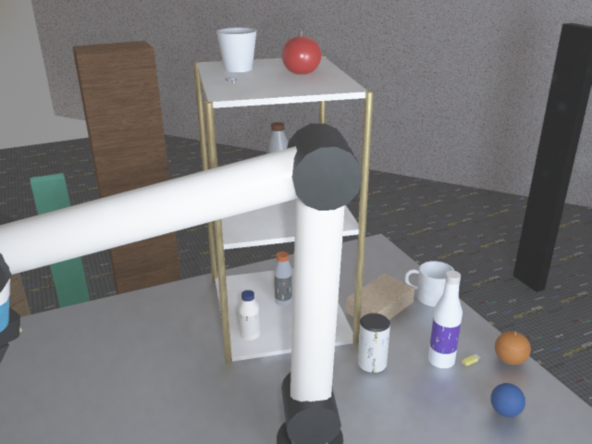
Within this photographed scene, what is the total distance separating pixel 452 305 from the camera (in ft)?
4.048

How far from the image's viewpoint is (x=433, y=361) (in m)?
1.307

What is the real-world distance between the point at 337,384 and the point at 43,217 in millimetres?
725

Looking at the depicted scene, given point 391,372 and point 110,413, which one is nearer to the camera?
point 110,413

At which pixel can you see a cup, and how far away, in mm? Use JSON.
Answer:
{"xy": [237, 48], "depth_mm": 1223}

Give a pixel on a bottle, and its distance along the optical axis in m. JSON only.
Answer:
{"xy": [446, 324], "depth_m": 1.246}

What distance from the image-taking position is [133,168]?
234.7 centimetres

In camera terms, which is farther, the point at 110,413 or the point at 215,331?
the point at 215,331

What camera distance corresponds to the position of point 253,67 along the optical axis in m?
1.292

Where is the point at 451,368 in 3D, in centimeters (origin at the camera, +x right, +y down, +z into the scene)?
(35.1, 33.0, 130.0)

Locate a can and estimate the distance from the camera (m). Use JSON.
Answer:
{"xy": [373, 342], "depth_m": 1.245}

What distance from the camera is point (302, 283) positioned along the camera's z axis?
0.895 meters

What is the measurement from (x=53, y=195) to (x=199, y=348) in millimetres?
1608

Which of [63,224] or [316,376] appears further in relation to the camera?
[316,376]

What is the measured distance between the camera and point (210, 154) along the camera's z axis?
108.5 cm

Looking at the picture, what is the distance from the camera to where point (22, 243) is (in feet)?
2.631

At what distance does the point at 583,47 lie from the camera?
251.4 centimetres

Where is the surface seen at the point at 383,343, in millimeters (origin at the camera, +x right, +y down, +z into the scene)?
(190, 264, 1252)

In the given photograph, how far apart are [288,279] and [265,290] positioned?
0.392ft

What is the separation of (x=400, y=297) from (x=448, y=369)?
0.762 feet

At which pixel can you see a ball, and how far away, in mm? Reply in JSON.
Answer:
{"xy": [508, 400], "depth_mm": 1138}
